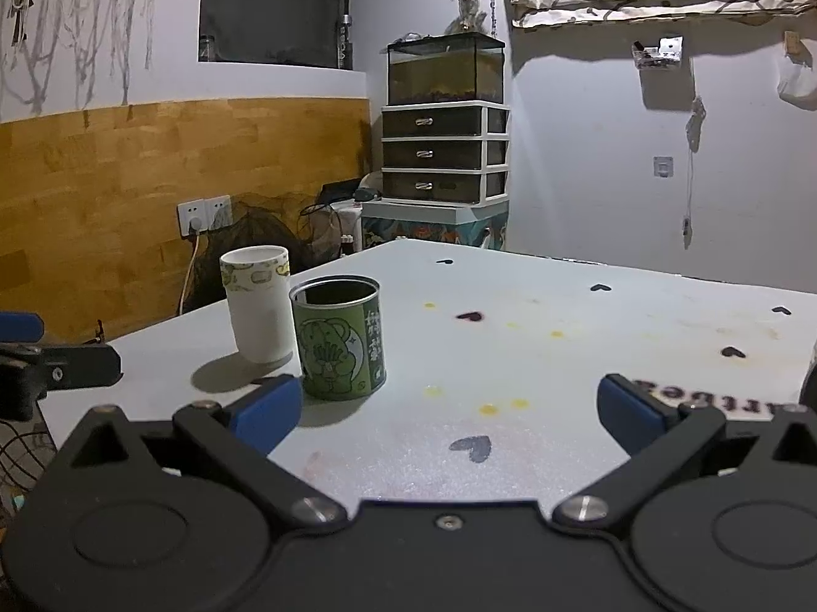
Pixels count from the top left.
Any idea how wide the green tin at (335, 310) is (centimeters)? roughly 6.7 cm
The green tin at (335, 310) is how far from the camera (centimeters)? roughly 32.7 cm
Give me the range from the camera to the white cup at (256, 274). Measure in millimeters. roughly 366 mm
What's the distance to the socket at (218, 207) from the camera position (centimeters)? roughly 111.5 cm
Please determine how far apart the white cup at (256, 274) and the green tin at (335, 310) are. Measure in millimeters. roughly 94 mm
